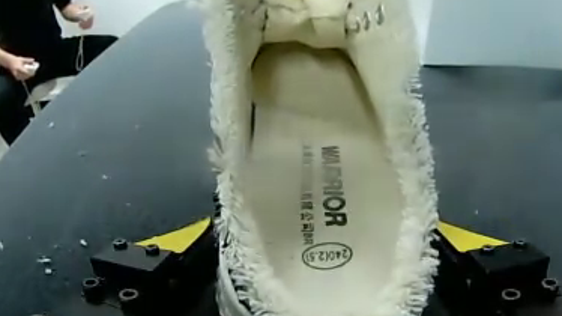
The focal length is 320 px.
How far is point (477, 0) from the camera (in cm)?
30.0
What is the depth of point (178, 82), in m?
0.261
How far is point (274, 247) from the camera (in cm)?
10.3
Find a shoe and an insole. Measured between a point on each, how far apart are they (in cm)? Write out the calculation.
Shoe: at (326, 220), depth: about 11.6 cm
Insole: at (319, 185), depth: about 13.2 cm
Offset in the image plane: about 1.1 cm
Depth offset = 13.2 - 11.6 = 1.6 cm
Distance = sqrt(offset in the image plane^2 + depth offset^2) = sqrt(1.1^2 + 1.6^2) = 1.9 cm
